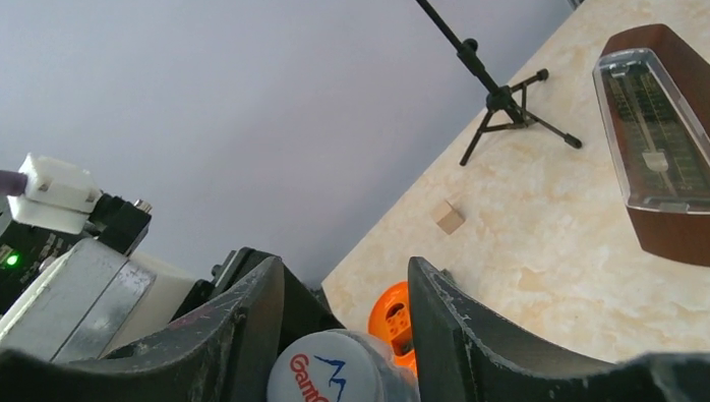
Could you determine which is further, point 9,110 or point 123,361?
point 9,110

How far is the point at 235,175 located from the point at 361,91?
0.835ft

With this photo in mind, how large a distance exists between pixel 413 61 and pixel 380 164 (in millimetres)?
186

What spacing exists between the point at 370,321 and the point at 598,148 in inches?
13.94

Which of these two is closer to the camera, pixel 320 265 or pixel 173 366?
pixel 173 366

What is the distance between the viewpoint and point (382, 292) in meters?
0.65

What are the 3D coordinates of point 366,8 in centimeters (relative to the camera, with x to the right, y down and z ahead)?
(1.9, -30.6, 70.1)

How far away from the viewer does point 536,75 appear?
0.66 m

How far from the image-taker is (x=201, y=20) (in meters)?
0.64

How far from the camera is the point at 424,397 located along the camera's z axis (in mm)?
113

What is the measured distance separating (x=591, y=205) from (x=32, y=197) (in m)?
0.50

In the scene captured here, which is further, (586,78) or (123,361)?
(586,78)

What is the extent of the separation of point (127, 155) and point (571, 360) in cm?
72.9

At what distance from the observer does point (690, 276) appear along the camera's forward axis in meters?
0.36

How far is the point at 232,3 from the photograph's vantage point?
2.117ft

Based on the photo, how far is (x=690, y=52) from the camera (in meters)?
0.29

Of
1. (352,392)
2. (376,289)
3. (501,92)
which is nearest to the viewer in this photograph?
(352,392)

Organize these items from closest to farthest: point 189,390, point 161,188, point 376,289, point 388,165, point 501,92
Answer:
1. point 189,390
2. point 501,92
3. point 376,289
4. point 161,188
5. point 388,165

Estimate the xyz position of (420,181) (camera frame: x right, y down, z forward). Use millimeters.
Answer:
(113, -33, 755)

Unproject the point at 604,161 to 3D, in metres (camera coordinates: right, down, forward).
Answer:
(0.287, -0.046, 0.500)

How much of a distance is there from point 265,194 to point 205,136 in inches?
5.43

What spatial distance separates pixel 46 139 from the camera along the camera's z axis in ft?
2.10

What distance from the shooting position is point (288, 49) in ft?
2.26
